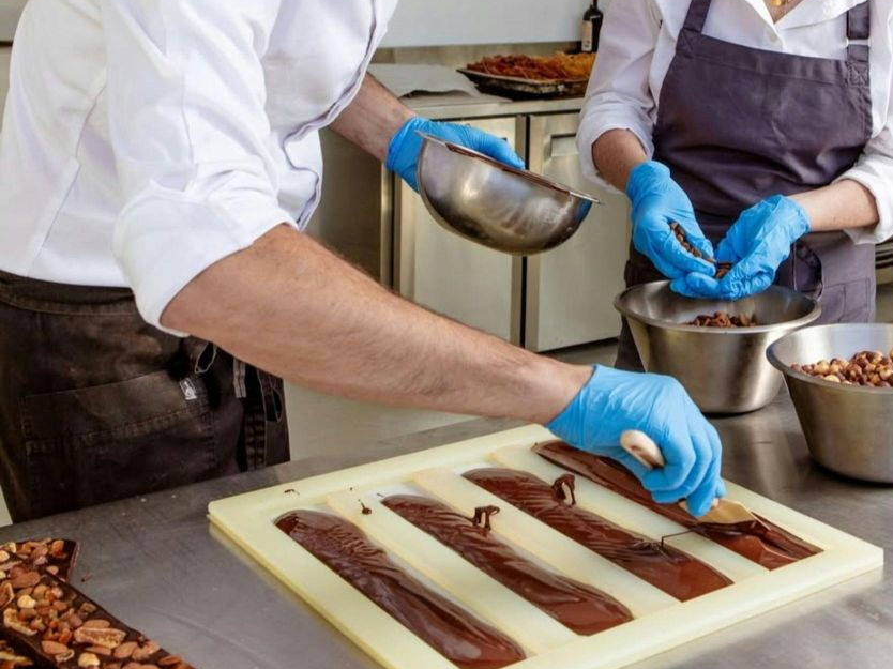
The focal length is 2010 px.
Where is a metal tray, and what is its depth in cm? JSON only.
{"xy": [527, 86], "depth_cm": 437.7}
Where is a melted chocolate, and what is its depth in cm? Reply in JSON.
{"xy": [724, 535], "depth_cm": 208.9}
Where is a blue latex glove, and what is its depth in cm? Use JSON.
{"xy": [656, 422], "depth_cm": 198.4}
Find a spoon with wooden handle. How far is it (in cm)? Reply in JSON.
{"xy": [656, 460], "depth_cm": 199.9}
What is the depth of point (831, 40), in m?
2.732
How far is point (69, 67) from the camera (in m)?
2.054
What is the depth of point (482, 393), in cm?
193.7
